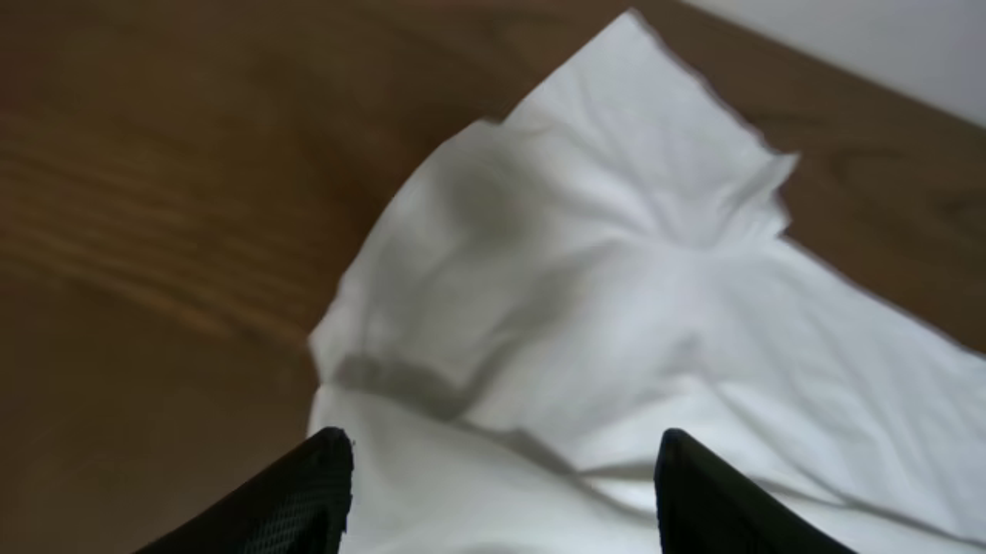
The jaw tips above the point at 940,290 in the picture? No
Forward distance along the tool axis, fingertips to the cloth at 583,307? 7.5 inches
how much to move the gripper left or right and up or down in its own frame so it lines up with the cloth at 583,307 Right 2.0 inches, down 2.9 inches
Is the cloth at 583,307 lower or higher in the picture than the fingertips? Higher
